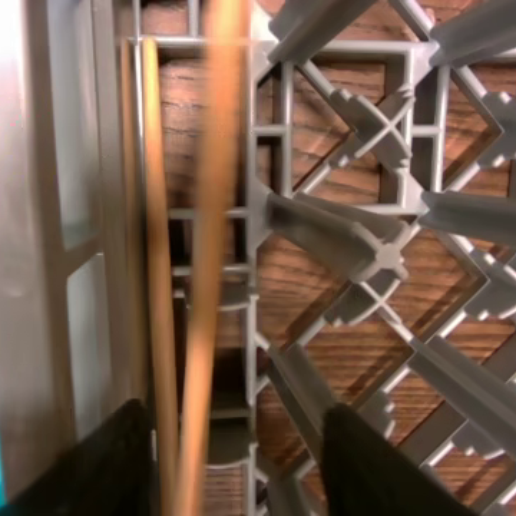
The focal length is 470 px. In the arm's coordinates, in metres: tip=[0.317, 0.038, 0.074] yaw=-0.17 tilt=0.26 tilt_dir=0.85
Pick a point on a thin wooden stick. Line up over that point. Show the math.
Thin wooden stick: at (218, 91)
Spot straight below the gripper: (206, 308)
Offset right in the picture ~ 0.004 m
Offset up in the picture ~ 0.076 m
Picture right, in the arm's axes = (cos(yaw), sin(yaw)) = (cos(-0.17), sin(-0.17)) = (0.986, -0.169)
Picture up, in the arm's axes = (-sin(yaw), cos(yaw)) = (0.169, 0.986)
Move = offset right * picture right + offset up * picture up = 0.004 * (0.986, -0.169) + 0.076 * (0.169, 0.986) = (0.017, 0.074) m
Target = tip + move = (0.317, 0.038) + (0.017, 0.074) = (0.334, 0.112) m
Length of the move = sqrt(0.017**2 + 0.074**2) = 0.076 m
Lined up already (within 0.02 m)? 0.076 >= 0.02, so no
